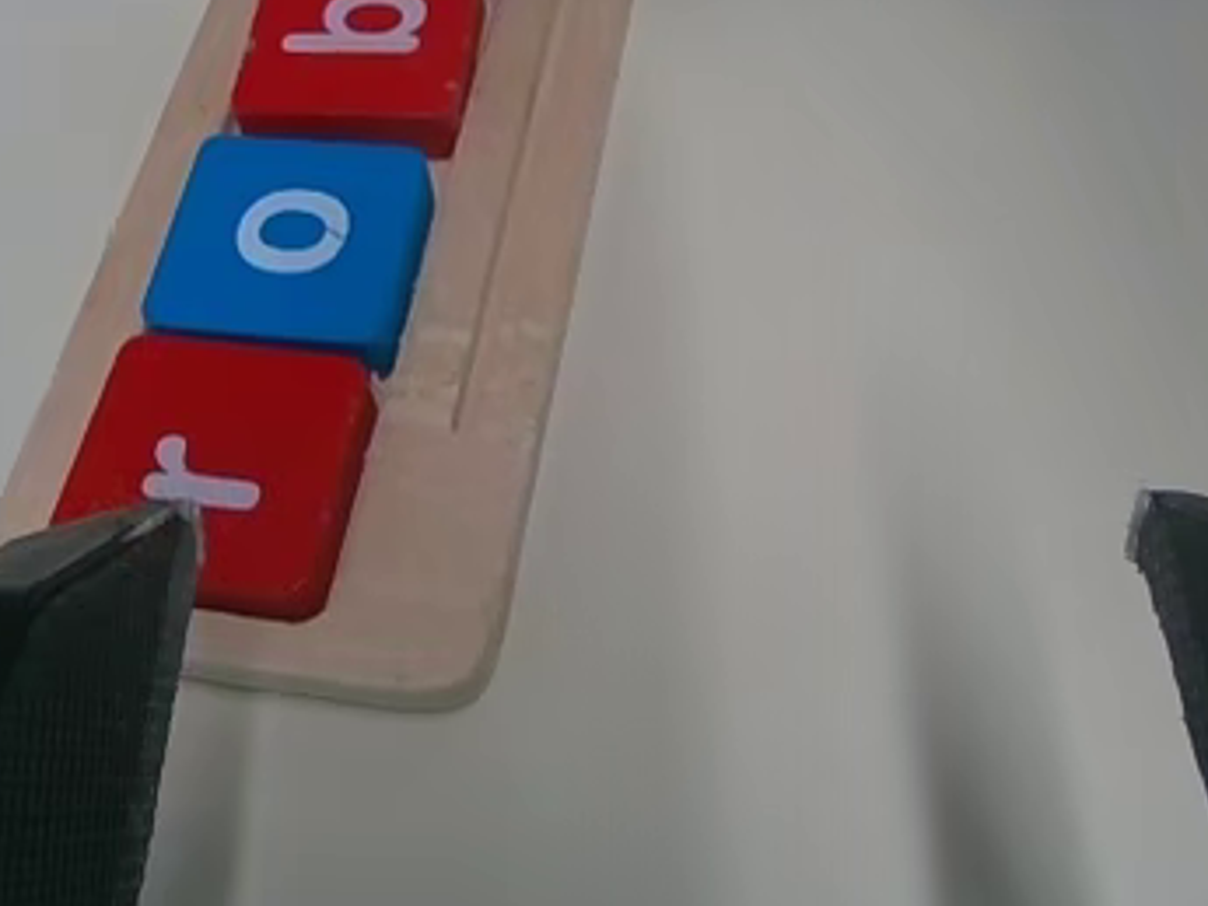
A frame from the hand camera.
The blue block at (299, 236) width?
31 mm
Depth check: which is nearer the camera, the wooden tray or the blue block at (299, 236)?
the wooden tray
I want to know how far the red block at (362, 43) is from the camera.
187 mm
